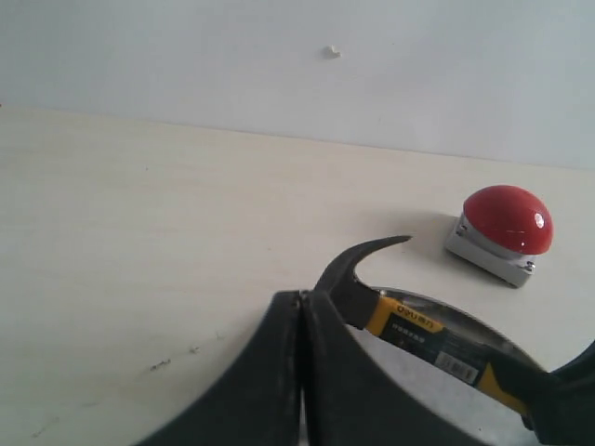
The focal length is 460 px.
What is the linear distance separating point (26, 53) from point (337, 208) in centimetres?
41.0

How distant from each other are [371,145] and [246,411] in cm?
62.5

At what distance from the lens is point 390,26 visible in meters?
0.57

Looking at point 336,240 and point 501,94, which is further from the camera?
point 501,94

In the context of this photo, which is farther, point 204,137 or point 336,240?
point 204,137

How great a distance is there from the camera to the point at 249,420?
6.3 cm

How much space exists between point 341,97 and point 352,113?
0.03m

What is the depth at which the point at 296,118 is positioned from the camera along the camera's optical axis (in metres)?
0.63

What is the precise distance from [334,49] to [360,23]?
43mm

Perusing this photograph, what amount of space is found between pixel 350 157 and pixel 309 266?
24.0cm

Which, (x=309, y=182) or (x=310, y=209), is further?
(x=309, y=182)

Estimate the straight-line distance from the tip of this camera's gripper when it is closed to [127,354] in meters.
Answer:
0.26

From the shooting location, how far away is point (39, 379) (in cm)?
30.4

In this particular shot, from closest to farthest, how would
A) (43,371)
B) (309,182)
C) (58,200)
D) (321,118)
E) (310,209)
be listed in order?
(43,371) → (58,200) → (310,209) → (309,182) → (321,118)

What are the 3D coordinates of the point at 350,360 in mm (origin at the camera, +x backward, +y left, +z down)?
(-82, -10, 28)

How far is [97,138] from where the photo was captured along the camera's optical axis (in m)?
0.56

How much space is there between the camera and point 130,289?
1.240 ft

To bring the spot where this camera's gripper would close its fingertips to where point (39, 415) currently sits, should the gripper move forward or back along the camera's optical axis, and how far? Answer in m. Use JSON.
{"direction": "forward", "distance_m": 0.166}

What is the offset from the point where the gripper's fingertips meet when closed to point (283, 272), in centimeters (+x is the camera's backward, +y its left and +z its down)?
(-30.6, 1.4, 3.4)

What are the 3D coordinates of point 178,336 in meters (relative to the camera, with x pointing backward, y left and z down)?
(-0.349, 0.089, 0.102)

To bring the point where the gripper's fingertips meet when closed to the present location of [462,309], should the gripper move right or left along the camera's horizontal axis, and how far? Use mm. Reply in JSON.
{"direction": "right", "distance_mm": 153}

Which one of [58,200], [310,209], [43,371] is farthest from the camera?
[310,209]

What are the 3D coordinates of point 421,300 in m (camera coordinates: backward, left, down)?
(-0.400, -0.110, 0.086)

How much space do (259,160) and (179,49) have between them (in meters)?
0.17

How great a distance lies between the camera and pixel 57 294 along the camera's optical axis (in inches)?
14.25

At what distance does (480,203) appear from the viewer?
48.0 cm

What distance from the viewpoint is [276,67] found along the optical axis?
1.922 feet
